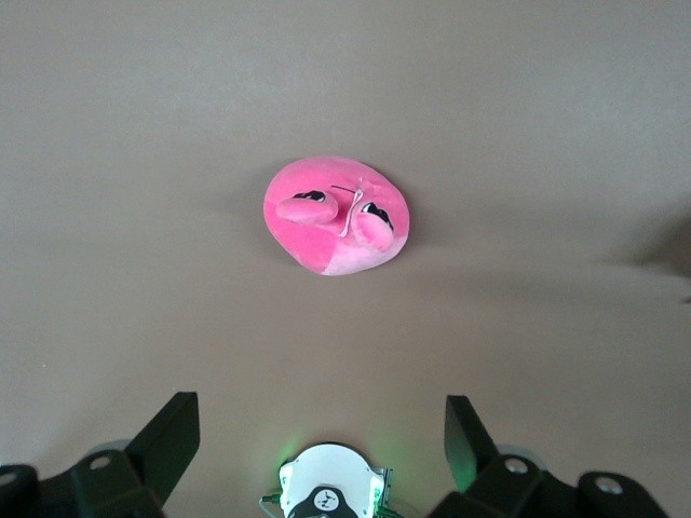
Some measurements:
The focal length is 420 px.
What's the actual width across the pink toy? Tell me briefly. Around 18.4 cm across.
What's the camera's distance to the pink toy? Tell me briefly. Estimated at 43.4 cm.
